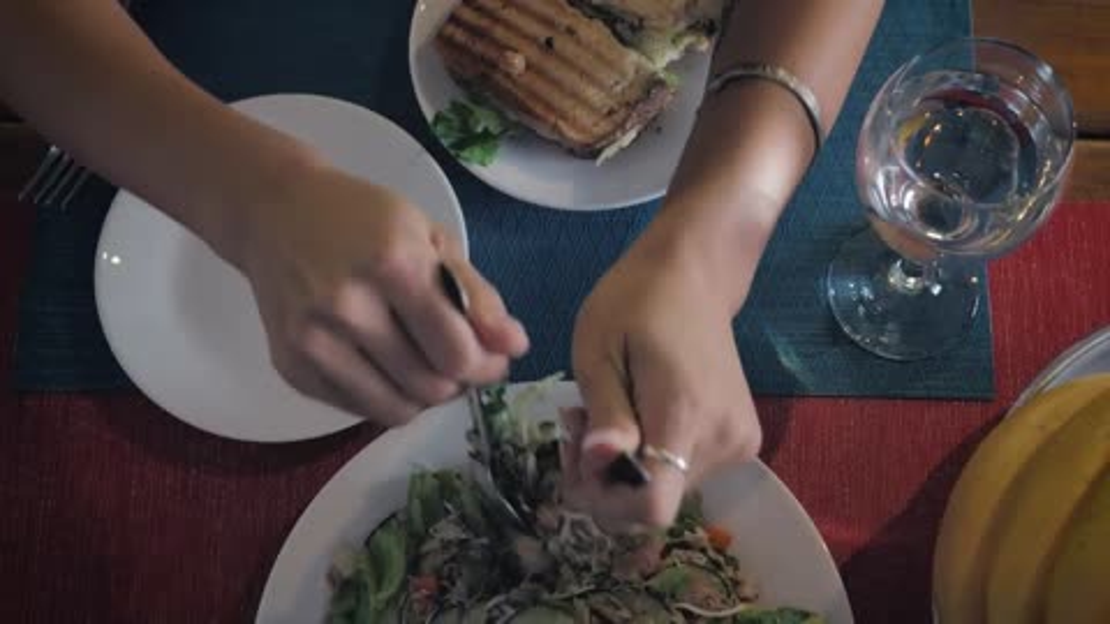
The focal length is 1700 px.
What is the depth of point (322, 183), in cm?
74.8
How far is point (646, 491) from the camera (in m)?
0.71
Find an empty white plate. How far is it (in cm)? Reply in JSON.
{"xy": [216, 303], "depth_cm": 97.4}
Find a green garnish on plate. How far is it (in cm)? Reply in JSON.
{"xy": [470, 130], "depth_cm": 98.7}
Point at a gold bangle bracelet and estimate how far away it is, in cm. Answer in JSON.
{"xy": [778, 79], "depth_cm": 85.9}
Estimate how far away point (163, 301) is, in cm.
96.7
